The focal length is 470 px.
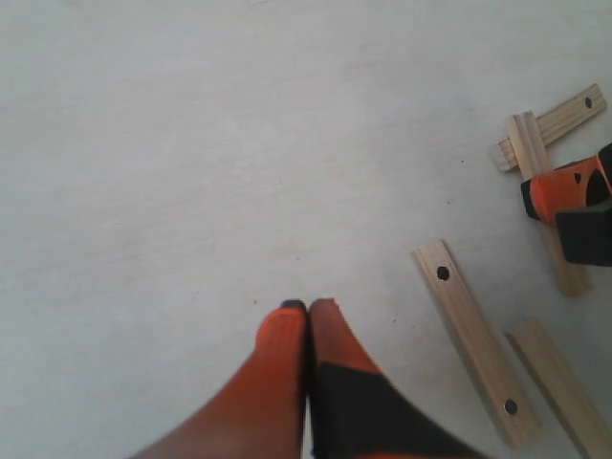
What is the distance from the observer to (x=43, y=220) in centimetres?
23.1

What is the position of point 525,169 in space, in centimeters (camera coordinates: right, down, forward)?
(13.8, -2.4, 29.8)

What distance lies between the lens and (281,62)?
291 millimetres

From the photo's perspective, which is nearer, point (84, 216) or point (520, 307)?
point (84, 216)

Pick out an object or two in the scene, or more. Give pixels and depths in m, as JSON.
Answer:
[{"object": "holed stick", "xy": [475, 340], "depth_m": 0.257}, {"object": "held stick", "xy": [528, 143], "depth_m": 0.306}, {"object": "plain stick", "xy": [564, 387], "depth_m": 0.260}]

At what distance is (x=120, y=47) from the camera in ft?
0.886

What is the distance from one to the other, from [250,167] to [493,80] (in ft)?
0.602

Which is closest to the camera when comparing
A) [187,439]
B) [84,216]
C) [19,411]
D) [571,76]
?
[187,439]

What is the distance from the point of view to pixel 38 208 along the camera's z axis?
0.232 meters

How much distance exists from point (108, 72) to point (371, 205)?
0.543ft

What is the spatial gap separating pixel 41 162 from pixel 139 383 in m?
0.120

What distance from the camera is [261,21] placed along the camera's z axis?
0.298 metres

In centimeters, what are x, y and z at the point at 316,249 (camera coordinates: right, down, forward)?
(0.6, 2.2, 25.7)

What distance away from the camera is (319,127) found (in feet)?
0.927

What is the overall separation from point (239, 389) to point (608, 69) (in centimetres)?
38.8

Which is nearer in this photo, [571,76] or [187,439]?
[187,439]

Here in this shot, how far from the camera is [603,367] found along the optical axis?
0.272 meters

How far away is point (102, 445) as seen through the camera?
20.6cm
